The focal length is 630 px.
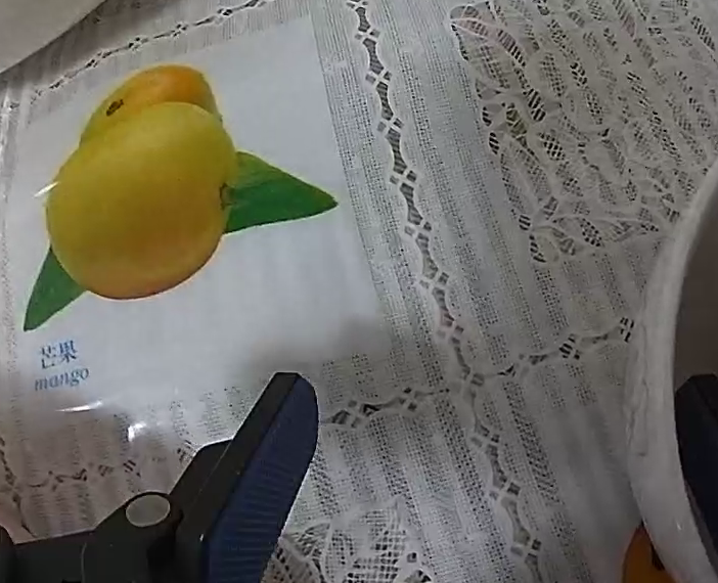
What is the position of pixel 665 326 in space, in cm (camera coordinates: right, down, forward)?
(4.2, 0.6, 8.0)

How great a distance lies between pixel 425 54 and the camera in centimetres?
16.2

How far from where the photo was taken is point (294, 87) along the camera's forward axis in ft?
0.532

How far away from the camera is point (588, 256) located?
5.64 inches

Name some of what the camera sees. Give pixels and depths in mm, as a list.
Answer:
- tabletop [507,85]: 158 mm

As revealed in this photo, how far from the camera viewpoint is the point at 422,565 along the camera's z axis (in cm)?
12.8

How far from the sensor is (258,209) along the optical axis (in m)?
0.154

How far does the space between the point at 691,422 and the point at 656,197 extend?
0.077m

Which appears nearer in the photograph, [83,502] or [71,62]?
[83,502]

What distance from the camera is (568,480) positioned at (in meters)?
0.130

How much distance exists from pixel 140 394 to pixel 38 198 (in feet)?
0.209

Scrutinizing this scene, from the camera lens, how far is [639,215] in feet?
0.475

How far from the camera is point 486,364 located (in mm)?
139

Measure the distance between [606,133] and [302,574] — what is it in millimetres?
132

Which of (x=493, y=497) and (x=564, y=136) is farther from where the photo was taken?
(x=564, y=136)

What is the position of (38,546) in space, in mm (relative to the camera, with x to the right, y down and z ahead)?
(-50, 39, 81)

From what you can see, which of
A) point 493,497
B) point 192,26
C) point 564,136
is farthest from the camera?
point 192,26

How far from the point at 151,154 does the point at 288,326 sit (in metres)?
0.059
